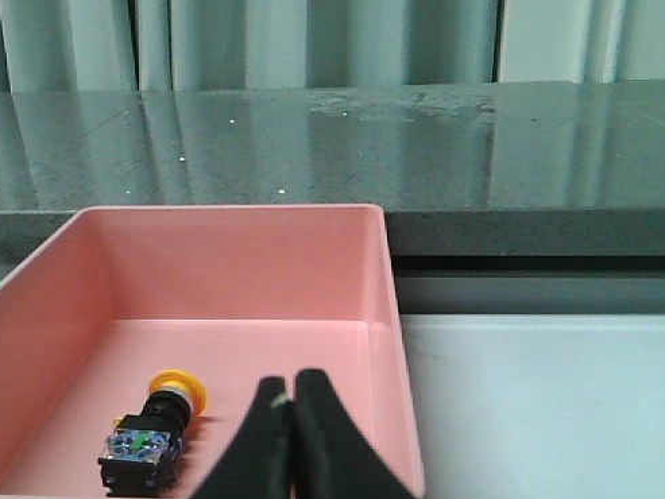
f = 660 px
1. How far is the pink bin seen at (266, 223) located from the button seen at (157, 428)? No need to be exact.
approximately 19 centimetres
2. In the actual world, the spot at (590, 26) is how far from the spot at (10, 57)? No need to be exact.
approximately 91 centimetres
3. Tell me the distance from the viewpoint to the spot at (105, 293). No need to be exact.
approximately 53 centimetres
